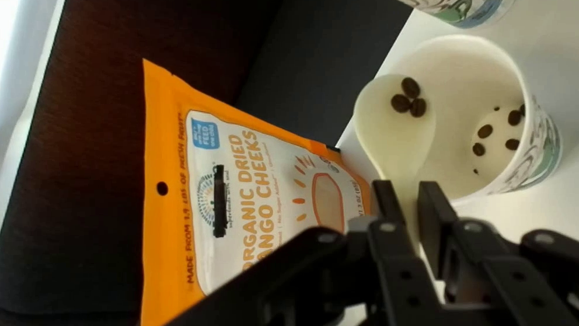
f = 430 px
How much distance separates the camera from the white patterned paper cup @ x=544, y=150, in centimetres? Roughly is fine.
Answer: 22 centimetres
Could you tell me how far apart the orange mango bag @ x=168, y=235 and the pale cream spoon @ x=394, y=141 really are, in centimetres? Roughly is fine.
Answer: 12 centimetres
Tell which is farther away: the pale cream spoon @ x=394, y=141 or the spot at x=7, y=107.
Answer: the spot at x=7, y=107
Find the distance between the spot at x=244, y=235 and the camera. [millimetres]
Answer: 268 millimetres
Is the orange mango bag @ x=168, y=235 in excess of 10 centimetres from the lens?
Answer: yes
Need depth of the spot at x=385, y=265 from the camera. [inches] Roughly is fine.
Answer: 4 inches
